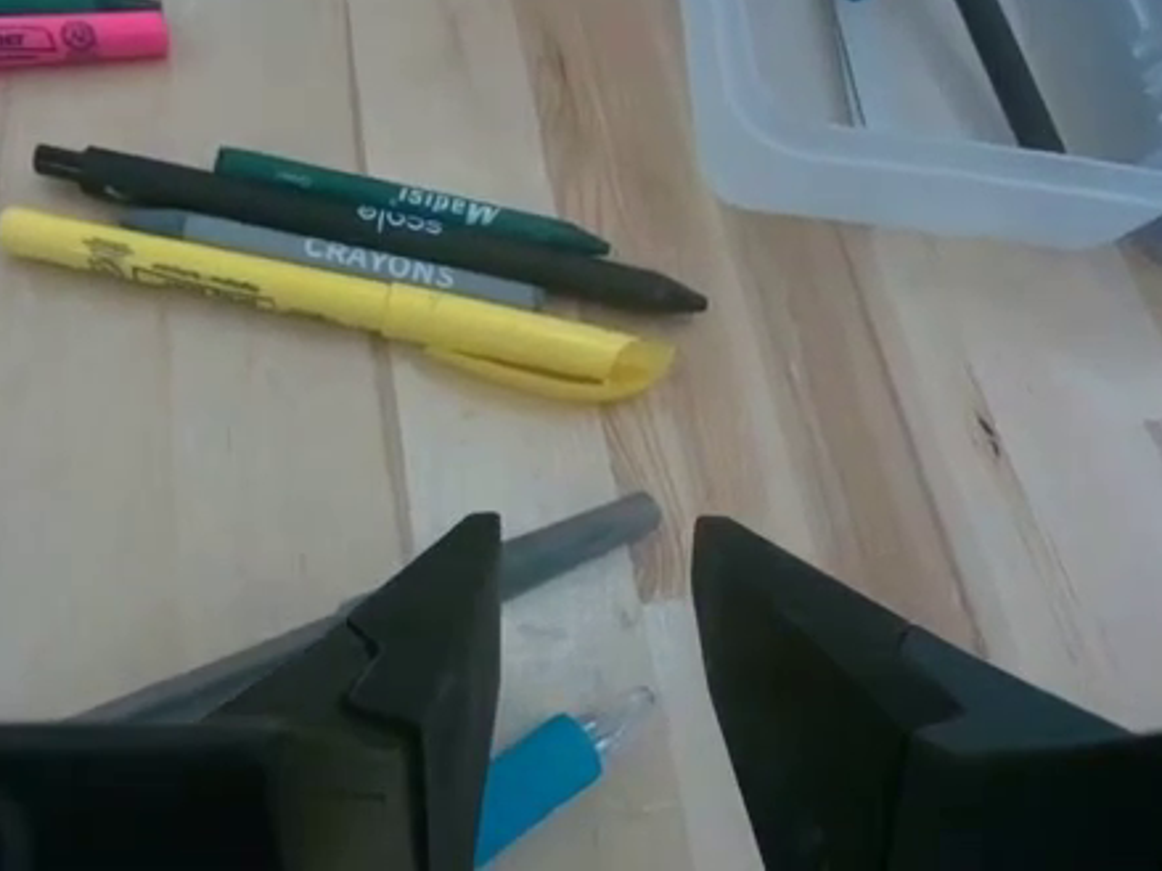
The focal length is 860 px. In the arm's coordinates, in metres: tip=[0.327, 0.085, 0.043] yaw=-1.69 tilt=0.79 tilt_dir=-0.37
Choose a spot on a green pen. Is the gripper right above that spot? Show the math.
Green pen: at (414, 205)
Going straight down, the gripper lands at: (497, 620)
Error right in the image ≈ -0.021 m
Error up in the image ≈ 0.086 m
Image right, in the arm's axes = (cos(yaw), sin(yaw)) = (cos(-1.69), sin(-1.69)) = (-0.119, -0.993)
Image up, in the arm's axes = (-sin(yaw), cos(yaw)) = (0.993, -0.119)
Move = error right × image right + error up × image up = -0.021 × (-0.119, -0.993) + 0.086 × (0.993, -0.119) = (0.088, 0.011) m
New position = tip + move = (0.327, 0.085) + (0.088, 0.011) = (0.415, 0.096) m
Distance to move = √(0.088² + 0.011²) = 0.089 m
Lined up (within 0.02 m)? 0.089 ≥ 0.02, so no
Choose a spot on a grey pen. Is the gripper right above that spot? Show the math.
Grey pen: at (575, 541)
Going straight down, the gripper lands at: (497, 620)
Error right in the image ≈ 0.015 m
Error up in the image ≈ 0.016 m
Image right, in the arm's axes = (cos(yaw), sin(yaw)) = (cos(-1.69), sin(-1.69)) = (-0.119, -0.993)
Image up, in the arm's axes = (-sin(yaw), cos(yaw)) = (0.993, -0.119)
Move = error right × image right + error up × image up = 0.015 × (-0.119, -0.993) + 0.016 × (0.993, -0.119) = (0.014, -0.017) m
New position = tip + move = (0.327, 0.085) + (0.014, -0.017) = (0.341, 0.068) m
Distance to move = √(0.014² + (-0.017)²) = 0.022 m
Lined up (within 0.02 m)? 0.022 ≥ 0.02, so no
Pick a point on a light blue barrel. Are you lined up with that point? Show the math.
Light blue barrel: at (543, 766)
Going straight down, the gripper lands at: (497, 620)
Error right in the image ≈ 0.007 m
Error up in the image ≈ -0.025 m
Image right, in the arm's axes = (cos(yaw), sin(yaw)) = (cos(-1.69), sin(-1.69)) = (-0.119, -0.993)
Image up, in the arm's axes = (-sin(yaw), cos(yaw)) = (0.993, -0.119)
Move = error right × image right + error up × image up = 0.007 × (-0.119, -0.993) + (-0.025) × (0.993, -0.119) = (-0.026, -0.004) m
New position = tip + move = (0.327, 0.085) + (-0.026, -0.004) = (0.301, 0.081) m
Distance to move = √((-0.026)² + (-0.004)²) = 0.026 m
Lined up (within 0.02 m)? 0.026 ≥ 0.02, so no
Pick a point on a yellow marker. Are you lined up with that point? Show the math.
Yellow marker: at (334, 303)
Going straight down, the gripper lands at: (497, 620)
Error right in the image ≈ -0.037 m
Error up in the image ≈ 0.061 m
Image right, in the arm's axes = (cos(yaw), sin(yaw)) = (cos(-1.69), sin(-1.69)) = (-0.119, -0.993)
Image up, in the arm's axes = (-sin(yaw), cos(yaw)) = (0.993, -0.119)
Move = error right × image right + error up × image up = -0.037 × (-0.119, -0.993) + 0.061 × (0.993, -0.119) = (0.065, 0.029) m
New position = tip + move = (0.327, 0.085) + (0.065, 0.029) = (0.392, 0.114) m
Distance to move = √(0.065² + 0.029²) = 0.071 m
Lined up (within 0.02 m)? 0.071 ≥ 0.02, so no
